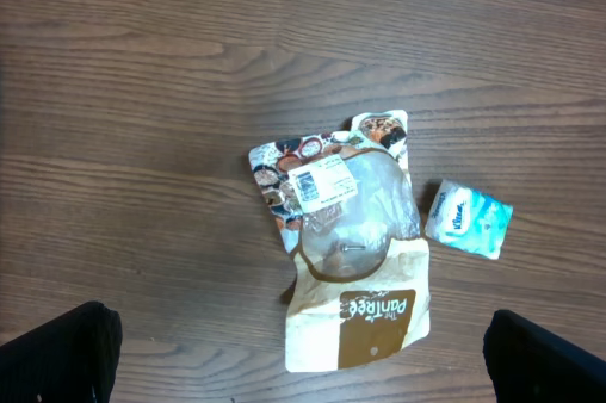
lateral correction for the small teal packet: Right
lateral correction for the tan pouch: Right by 0.054 metres
the small teal packet ahead of fingertips along the tool axis: 0.218 metres
the tan pouch approach-axis distance ahead of gripper: 0.175 metres
